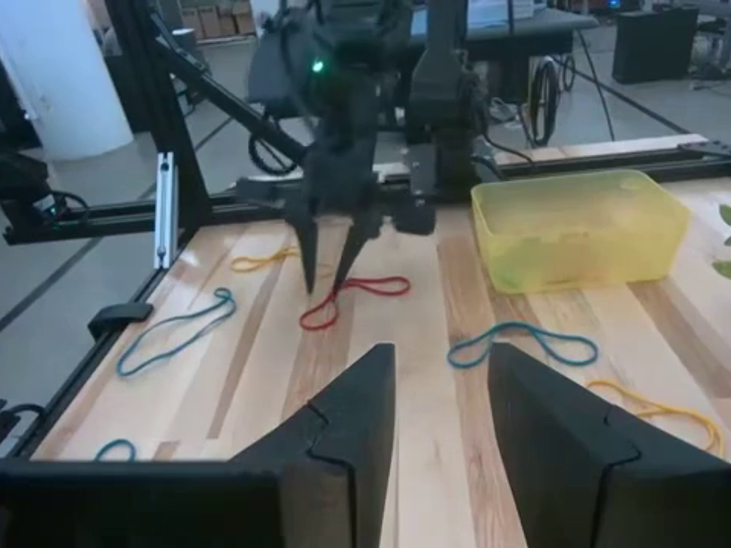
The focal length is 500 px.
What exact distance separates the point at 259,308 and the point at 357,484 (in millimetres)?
459

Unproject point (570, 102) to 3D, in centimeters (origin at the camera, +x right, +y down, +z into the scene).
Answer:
(162.2, -135.5, 380.6)

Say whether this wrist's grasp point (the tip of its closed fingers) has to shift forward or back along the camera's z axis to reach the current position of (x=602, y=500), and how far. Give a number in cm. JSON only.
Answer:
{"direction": "back", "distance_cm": 5.0}

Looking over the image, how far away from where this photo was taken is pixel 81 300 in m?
2.368

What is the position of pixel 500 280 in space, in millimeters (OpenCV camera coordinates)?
(129, 6, 464)

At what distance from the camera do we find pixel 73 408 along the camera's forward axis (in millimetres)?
419

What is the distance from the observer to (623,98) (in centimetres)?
376.7

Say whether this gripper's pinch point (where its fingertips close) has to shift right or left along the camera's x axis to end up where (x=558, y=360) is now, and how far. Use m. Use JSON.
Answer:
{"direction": "right", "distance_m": 0.136}

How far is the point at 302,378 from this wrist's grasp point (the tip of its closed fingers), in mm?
318

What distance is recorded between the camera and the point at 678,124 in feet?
10.470

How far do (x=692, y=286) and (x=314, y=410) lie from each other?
477mm

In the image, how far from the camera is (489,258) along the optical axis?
0.461m

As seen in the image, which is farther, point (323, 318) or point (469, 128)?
point (469, 128)

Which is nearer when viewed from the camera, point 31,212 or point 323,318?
point 323,318

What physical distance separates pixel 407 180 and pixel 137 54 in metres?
0.364

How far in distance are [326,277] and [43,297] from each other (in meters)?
2.400

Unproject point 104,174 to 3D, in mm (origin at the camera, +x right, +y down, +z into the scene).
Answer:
(-1873, -719, 3678)

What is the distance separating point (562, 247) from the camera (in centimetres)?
43.2

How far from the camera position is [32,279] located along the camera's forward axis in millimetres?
2575

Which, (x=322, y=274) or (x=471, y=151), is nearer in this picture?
(x=322, y=274)

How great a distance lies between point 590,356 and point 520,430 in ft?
1.105

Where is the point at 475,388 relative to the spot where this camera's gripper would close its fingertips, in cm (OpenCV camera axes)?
(6.7, 6.8, 26.5)

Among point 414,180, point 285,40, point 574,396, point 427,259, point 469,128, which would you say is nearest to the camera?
point 574,396

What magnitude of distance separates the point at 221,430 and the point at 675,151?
0.684 m

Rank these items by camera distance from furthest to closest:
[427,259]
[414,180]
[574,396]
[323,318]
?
[414,180]
[427,259]
[323,318]
[574,396]

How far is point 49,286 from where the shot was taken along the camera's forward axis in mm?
2508

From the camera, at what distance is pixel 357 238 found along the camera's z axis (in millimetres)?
450
